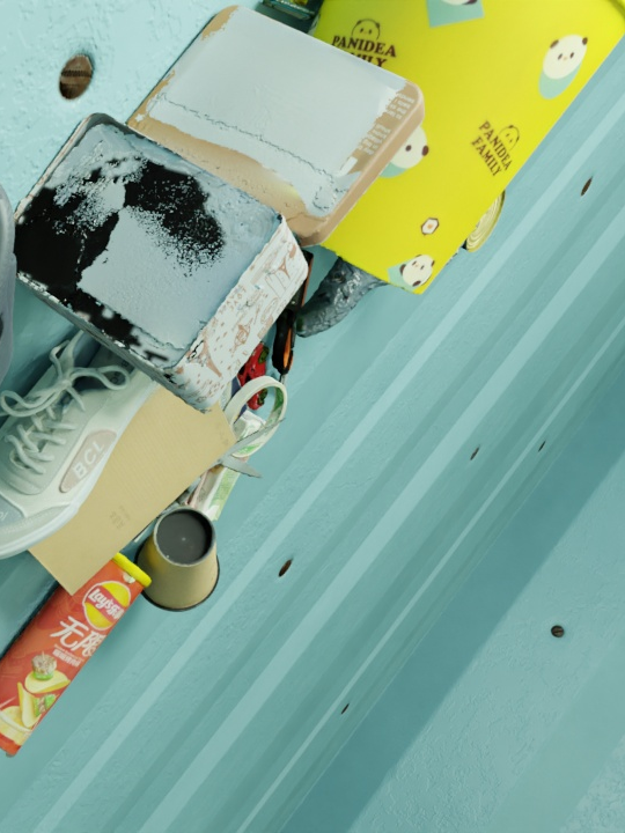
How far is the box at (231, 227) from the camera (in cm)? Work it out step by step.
Opposite edges: (312, 36), (94, 338)
True size across the line of sight ≈ 25.2 cm
Apparent size = √((312 - 94)² + (338 - 36)²) = 372 px
Focal length ≈ 1060 px
Distance from the camera = focal length · true size / apparent size = 1060 · 25.2 / 372 = 71.8 cm
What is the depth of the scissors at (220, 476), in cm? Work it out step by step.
Opposite edges: (260, 417), (191, 508)
True size across the line of sight ≈ 10.9 cm
Apparent size = √((260 - 191)² + (508 - 417)²) = 114 px
Distance from the camera = focal length · true size / apparent size = 1060 · 10.9 / 114 = 101.4 cm
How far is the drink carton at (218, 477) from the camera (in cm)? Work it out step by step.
Opposite edges: (262, 417), (197, 510)
True size across the line of sight ≈ 11.8 cm
Apparent size = √((262 - 197)² + (510 - 417)²) = 113 px
Distance from the camera = focal length · true size / apparent size = 1060 · 11.8 / 113 = 110.7 cm
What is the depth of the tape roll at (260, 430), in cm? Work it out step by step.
Opposite edges: (284, 383), (230, 454)
True size across the line of sight ≈ 8.8 cm
Apparent size = √((284 - 230)² + (454 - 383)²) = 89 px
Distance from the camera = focal length · true size / apparent size = 1060 · 8.8 / 89 = 104.8 cm
